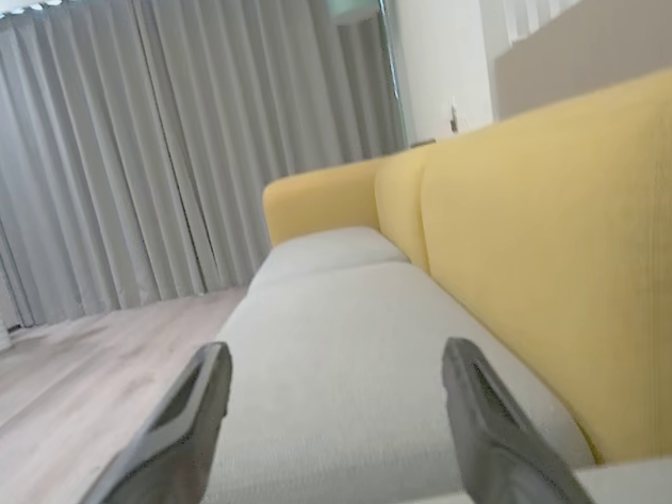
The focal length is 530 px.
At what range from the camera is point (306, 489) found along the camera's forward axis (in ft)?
1.794

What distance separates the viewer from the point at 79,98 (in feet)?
11.666

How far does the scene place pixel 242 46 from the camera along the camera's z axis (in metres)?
3.541

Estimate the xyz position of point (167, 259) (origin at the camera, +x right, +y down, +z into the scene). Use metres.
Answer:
(-1.175, 0.056, 3.672)

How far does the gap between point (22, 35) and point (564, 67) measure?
3.538 meters

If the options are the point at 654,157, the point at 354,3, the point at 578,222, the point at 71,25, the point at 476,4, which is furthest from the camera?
the point at 71,25

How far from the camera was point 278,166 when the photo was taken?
362.2cm

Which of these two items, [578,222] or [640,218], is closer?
[640,218]

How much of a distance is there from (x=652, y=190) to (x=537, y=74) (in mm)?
1040

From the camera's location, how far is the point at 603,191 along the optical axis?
541mm

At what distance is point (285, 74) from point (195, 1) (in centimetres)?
71.7

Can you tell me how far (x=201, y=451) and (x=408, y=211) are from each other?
168.4cm

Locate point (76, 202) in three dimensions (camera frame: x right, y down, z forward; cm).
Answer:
(-177.8, -33.1, 362.4)

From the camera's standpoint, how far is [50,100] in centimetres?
355.1

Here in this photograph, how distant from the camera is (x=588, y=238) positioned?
0.568 metres

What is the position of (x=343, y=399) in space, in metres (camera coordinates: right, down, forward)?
(0.010, 0.187, 0.652)

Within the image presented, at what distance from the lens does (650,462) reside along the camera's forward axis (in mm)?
429

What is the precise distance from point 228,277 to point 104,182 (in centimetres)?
104.1

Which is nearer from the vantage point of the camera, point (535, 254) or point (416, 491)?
point (416, 491)

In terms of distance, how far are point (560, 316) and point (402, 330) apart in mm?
295

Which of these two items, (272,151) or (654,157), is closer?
(654,157)

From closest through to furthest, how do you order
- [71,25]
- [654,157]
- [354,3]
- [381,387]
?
1. [654,157]
2. [381,387]
3. [354,3]
4. [71,25]

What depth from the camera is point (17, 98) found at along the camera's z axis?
11.636ft
